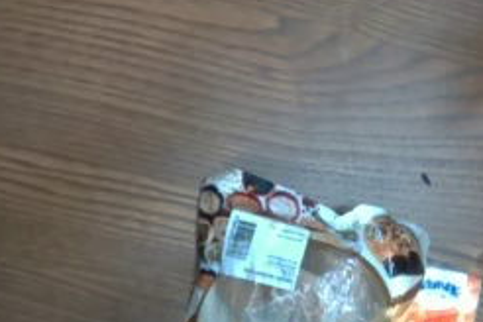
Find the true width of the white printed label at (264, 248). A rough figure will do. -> around 5 centimeters
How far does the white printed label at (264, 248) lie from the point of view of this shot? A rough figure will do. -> around 38 centimeters
